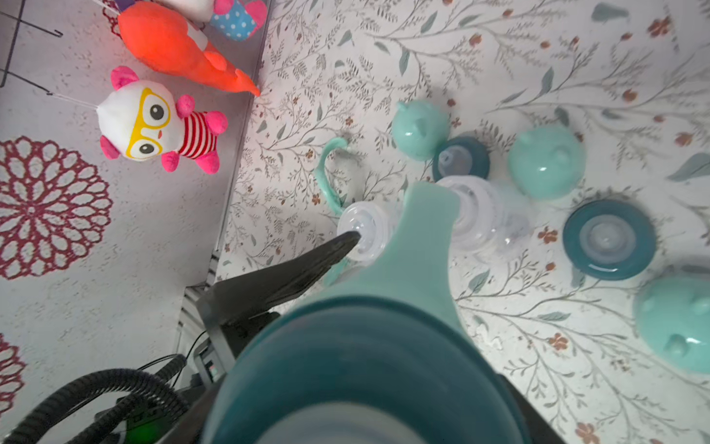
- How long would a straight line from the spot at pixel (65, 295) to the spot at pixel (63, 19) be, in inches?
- 16.6 in
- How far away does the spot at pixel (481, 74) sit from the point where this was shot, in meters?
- 0.382 m
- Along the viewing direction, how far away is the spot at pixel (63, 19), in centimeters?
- 49.7 cm
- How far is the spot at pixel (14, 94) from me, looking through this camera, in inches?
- 18.9 in
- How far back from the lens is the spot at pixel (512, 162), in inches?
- 12.5 in
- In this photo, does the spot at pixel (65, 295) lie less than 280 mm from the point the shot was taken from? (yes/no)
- no
